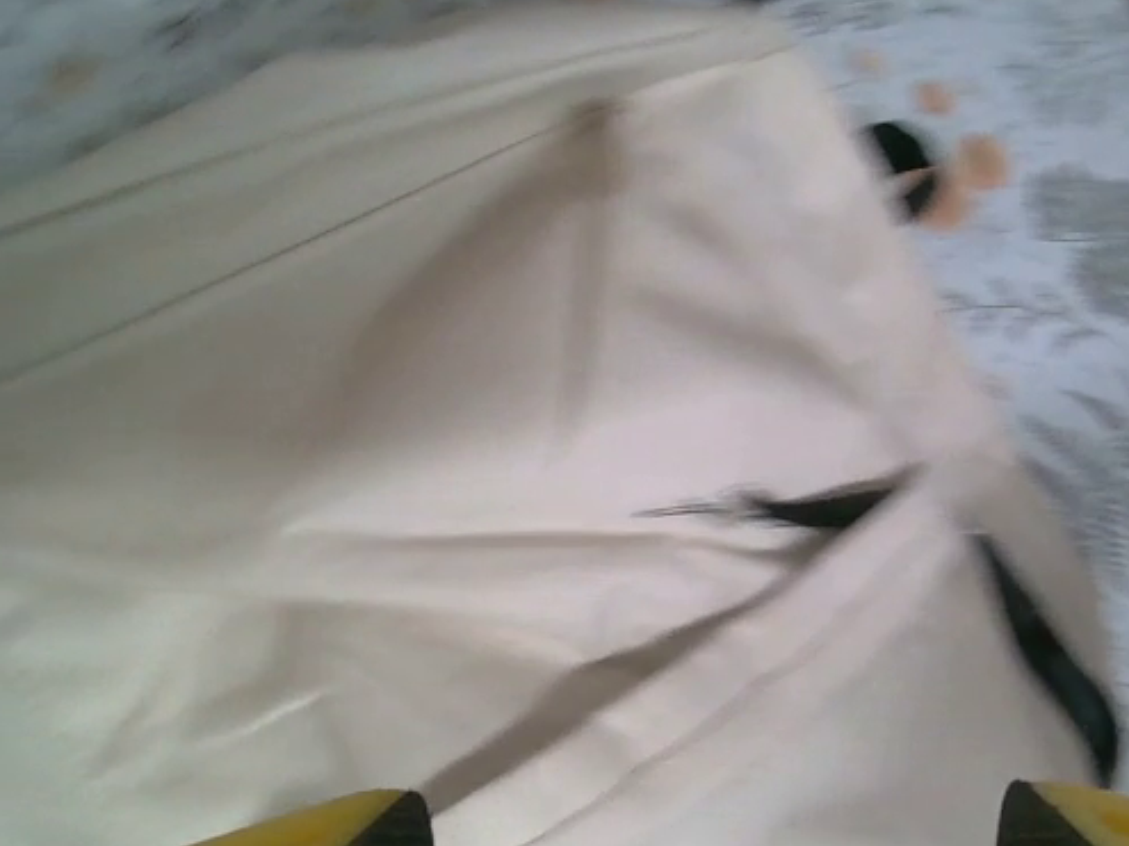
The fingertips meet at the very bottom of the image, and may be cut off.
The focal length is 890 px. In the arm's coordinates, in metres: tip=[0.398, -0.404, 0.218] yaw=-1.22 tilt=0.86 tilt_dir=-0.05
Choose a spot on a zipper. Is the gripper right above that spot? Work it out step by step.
Zipper: at (783, 507)
Going straight down, the gripper lands at: (488, 809)
Offset right in the picture ≈ 0.085 m
Offset up in the picture ≈ 0.086 m
Picture right, in the arm's axes = (cos(yaw), sin(yaw)) = (cos(-1.22), sin(-1.22)) = (0.344, -0.939)
Picture up, in the arm's axes = (-sin(yaw), cos(yaw)) = (0.939, 0.344)
Move = offset right · picture right + offset up · picture up = 0.085 · (0.344, -0.939) + 0.086 · (0.939, 0.344) = (0.110, -0.050) m
Goal = tip + move = (0.398, -0.404) + (0.110, -0.050) = (0.508, -0.454) m
Length of the move = √(0.110² + (-0.050)²) = 0.121 m
Lined up (within 0.02 m)? 0.121 ≥ 0.02, so no
